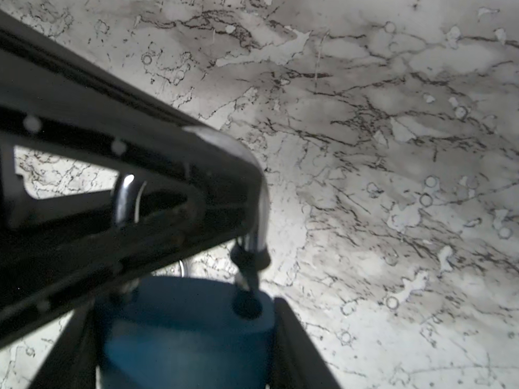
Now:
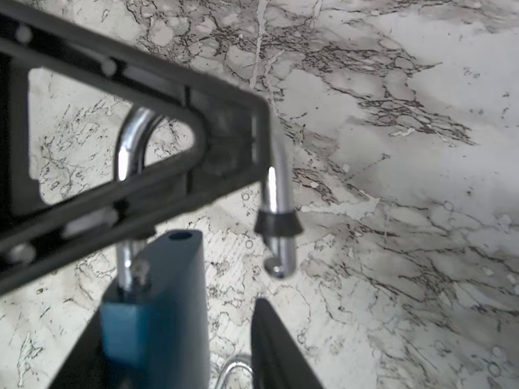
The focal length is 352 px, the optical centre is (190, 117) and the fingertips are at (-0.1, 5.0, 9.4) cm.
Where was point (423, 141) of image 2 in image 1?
out of view
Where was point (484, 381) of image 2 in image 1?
[414, 214]
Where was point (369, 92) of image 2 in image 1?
out of view
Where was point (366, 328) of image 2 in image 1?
[294, 186]
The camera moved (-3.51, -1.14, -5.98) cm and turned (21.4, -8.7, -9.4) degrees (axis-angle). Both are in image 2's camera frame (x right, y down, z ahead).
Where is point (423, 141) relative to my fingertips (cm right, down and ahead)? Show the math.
Match in image 1: out of view, so can't triangulate
Depth: about 23.0 cm
Right of the camera: about 15.3 cm
Down from the camera: about 1.4 cm
From the fingertips = (right, down, depth) - fingertips = (15.3, 1.4, 23.0) - (-0.1, 5.0, 9.4) = (15.4, -3.6, 13.6) cm
Between the fingers? no
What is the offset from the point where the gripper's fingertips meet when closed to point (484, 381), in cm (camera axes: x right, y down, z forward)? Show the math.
Match in image 1: (414, 214)
Lens distortion: small, but non-square pixels can throw off triangulation
Depth: about 17.5 cm
Right of the camera: about 14.7 cm
Down from the camera: about 12.3 cm
From the fingertips = (right, down, depth) - fingertips = (14.7, 12.3, 17.5) - (-0.1, 5.0, 9.4) = (14.8, 7.3, 8.1) cm
Between the fingers? no
